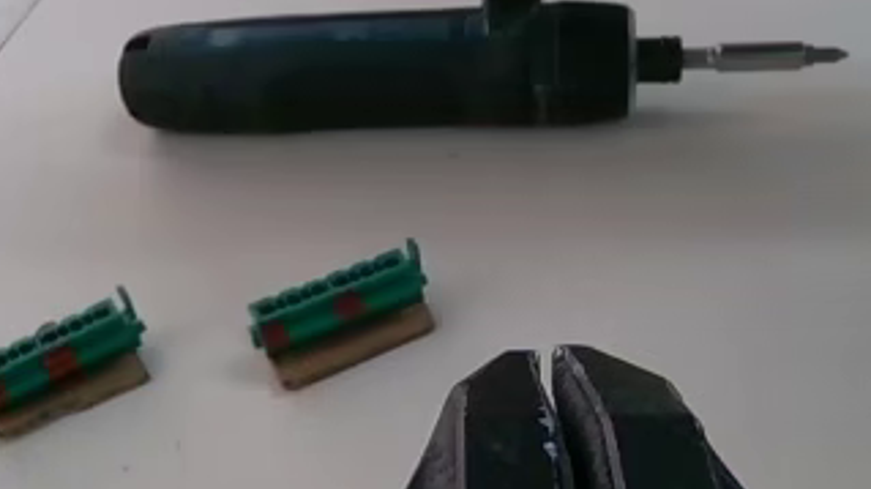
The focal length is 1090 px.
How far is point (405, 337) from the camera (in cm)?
29.0
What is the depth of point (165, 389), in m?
0.287
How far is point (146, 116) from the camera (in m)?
0.371
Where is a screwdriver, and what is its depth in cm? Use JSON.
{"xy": [361, 69], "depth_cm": 35.3}
